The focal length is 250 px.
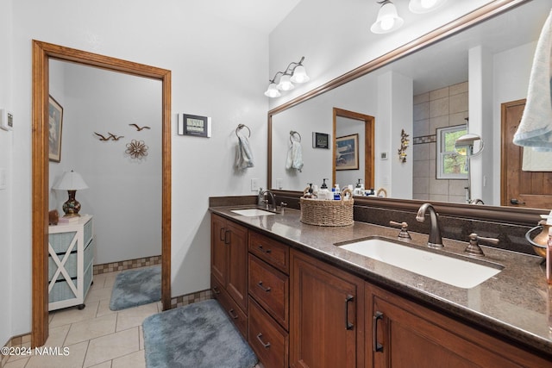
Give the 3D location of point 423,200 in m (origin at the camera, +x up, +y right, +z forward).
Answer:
(-0.08, 0.77, 1.31)

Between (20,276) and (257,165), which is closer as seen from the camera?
(20,276)

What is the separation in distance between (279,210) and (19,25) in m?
2.22

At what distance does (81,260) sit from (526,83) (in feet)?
10.1

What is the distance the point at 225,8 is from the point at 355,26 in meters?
1.25

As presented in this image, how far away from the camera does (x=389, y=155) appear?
1501mm

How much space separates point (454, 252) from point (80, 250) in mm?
2650

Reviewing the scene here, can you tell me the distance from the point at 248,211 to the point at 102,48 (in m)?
1.72

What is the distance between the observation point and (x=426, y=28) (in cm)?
129

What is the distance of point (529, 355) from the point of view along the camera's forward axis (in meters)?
0.49

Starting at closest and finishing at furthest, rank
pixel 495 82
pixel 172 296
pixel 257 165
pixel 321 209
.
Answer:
pixel 495 82
pixel 321 209
pixel 172 296
pixel 257 165

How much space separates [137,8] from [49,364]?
2564mm

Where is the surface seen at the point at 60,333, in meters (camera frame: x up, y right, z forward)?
(-1.07, -1.54, 1.81)

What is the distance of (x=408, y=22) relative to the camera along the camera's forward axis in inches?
54.2

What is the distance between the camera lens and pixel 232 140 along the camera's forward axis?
2480 millimetres

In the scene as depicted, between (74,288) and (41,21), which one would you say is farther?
(74,288)

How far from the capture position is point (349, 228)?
145cm

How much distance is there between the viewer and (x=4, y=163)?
5.07 ft

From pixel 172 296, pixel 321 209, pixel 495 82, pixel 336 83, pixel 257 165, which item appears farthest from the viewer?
pixel 257 165

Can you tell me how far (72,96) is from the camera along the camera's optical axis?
2.76 metres

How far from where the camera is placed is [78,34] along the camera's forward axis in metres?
1.83

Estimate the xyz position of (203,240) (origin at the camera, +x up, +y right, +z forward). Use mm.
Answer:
(-530, -671, 2355)
